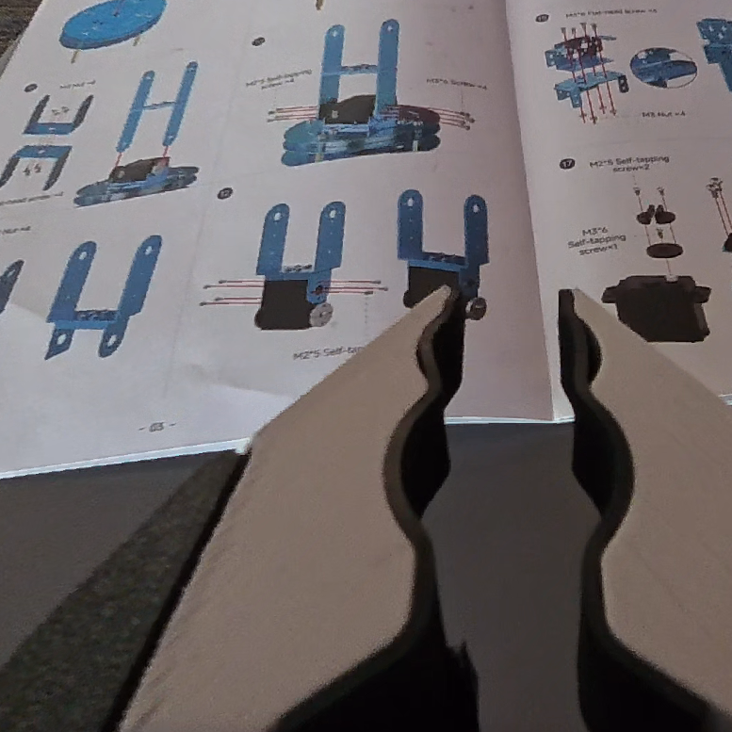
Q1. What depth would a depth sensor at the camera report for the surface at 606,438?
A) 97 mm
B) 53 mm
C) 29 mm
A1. A

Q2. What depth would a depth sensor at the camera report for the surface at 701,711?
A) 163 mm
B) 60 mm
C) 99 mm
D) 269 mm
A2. B

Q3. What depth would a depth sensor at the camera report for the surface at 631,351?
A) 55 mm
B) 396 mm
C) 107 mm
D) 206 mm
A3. C

